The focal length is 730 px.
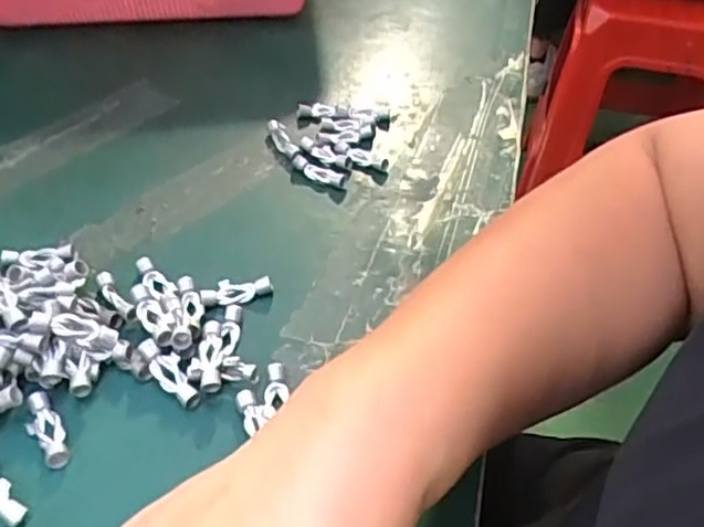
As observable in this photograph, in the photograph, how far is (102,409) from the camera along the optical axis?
33.5 centimetres

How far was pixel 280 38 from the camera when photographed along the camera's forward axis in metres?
0.560

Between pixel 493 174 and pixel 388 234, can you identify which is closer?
pixel 388 234

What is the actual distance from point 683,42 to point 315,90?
94.7 centimetres

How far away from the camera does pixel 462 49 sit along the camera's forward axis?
1.881ft

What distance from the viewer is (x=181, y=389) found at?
13.19 inches

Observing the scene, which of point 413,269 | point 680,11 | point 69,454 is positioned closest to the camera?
point 69,454

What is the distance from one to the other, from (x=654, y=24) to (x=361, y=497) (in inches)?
48.41

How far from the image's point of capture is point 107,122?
1.588 feet

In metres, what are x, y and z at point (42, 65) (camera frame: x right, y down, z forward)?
(-0.228, -0.147, 0.544)

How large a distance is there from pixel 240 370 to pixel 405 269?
0.108m

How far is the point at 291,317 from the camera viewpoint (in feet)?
1.218

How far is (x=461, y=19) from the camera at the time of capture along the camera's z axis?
0.608 metres

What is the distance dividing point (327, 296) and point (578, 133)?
124.9 centimetres

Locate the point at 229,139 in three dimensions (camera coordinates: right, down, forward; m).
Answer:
(-0.080, -0.081, 0.479)

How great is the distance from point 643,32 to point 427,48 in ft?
2.701

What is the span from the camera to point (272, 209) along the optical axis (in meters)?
0.430

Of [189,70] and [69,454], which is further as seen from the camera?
[189,70]

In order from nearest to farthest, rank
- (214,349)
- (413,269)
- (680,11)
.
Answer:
1. (214,349)
2. (413,269)
3. (680,11)

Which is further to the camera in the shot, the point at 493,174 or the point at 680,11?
the point at 680,11

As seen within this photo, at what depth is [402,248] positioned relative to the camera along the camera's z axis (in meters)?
0.406

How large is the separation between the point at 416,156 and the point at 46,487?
286mm

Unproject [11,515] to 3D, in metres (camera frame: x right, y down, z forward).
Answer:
(-0.132, 0.098, 0.292)
